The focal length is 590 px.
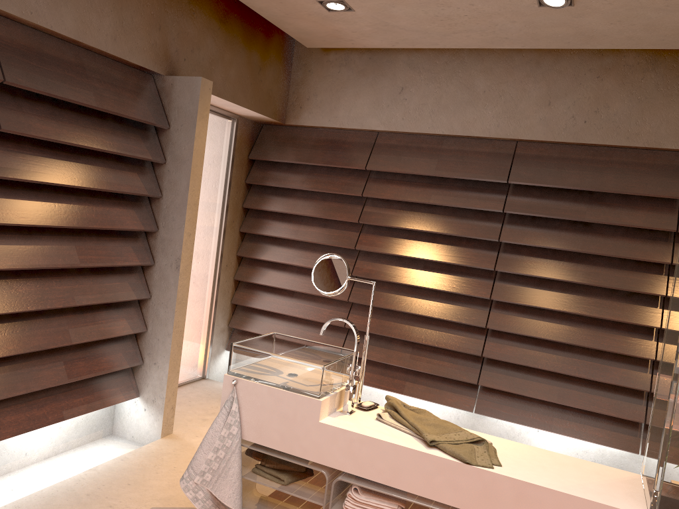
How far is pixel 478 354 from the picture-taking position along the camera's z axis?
12.6ft

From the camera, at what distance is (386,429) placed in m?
2.14

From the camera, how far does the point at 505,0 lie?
2.87 meters

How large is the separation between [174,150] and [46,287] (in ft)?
3.26

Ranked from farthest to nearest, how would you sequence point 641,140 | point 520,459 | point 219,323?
point 219,323
point 641,140
point 520,459

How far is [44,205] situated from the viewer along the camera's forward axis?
263 cm

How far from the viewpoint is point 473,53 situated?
12.8 ft

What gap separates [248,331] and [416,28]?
98.4 inches

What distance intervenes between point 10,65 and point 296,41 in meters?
2.45

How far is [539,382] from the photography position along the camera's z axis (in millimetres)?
3727

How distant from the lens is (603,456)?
3700mm

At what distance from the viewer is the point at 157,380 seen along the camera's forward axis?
10.8 feet

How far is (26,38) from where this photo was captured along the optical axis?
8.29 ft

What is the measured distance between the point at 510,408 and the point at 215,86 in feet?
9.10

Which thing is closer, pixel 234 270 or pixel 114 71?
pixel 114 71

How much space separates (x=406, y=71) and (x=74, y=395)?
9.55 feet

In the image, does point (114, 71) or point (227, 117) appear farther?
point (227, 117)

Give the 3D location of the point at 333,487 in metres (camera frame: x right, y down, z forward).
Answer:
(-0.02, 0.83, 2.10)

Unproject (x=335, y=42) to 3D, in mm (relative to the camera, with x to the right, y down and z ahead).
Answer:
(-24, -1414, 3925)

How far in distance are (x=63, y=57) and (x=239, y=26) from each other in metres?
1.39

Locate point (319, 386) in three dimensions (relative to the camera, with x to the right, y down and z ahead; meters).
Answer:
(-0.07, 0.48, 2.13)

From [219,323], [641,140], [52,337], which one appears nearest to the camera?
[52,337]

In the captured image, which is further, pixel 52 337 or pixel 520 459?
pixel 52 337
